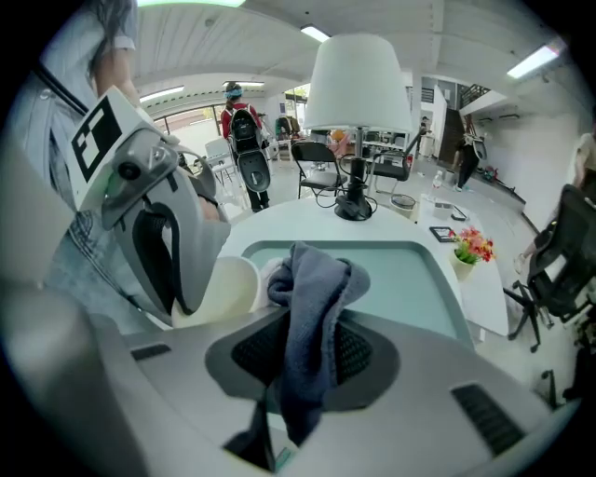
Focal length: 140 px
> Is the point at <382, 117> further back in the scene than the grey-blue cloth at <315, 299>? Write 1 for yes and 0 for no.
1
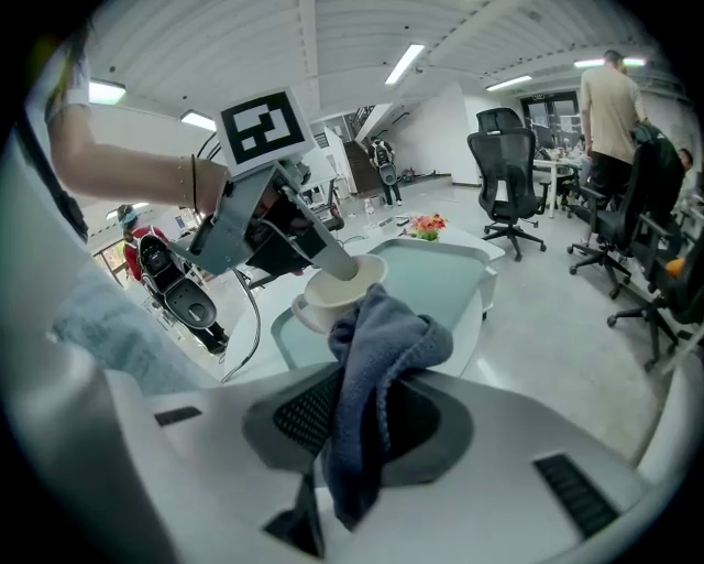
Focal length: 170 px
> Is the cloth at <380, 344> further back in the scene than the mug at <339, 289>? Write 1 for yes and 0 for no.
0
